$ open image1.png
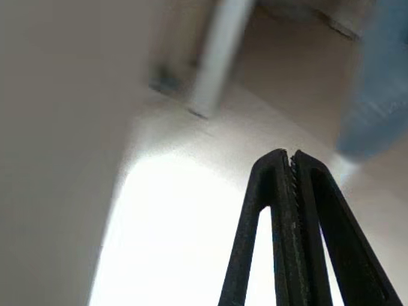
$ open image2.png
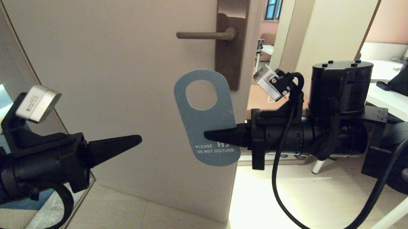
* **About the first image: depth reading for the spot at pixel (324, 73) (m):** 1.89
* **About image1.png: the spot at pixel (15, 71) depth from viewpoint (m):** 0.41
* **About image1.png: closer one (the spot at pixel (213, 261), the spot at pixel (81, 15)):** spot at pixel (81, 15)
